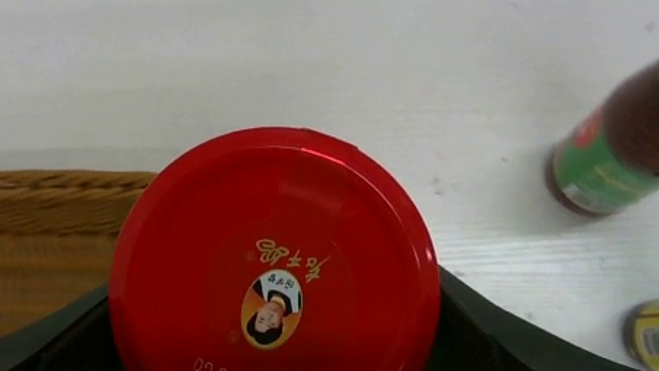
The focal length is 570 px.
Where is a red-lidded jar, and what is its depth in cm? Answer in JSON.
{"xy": [275, 278], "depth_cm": 11.1}
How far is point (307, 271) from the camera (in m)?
0.11
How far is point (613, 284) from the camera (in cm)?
33.3
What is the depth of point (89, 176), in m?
0.31
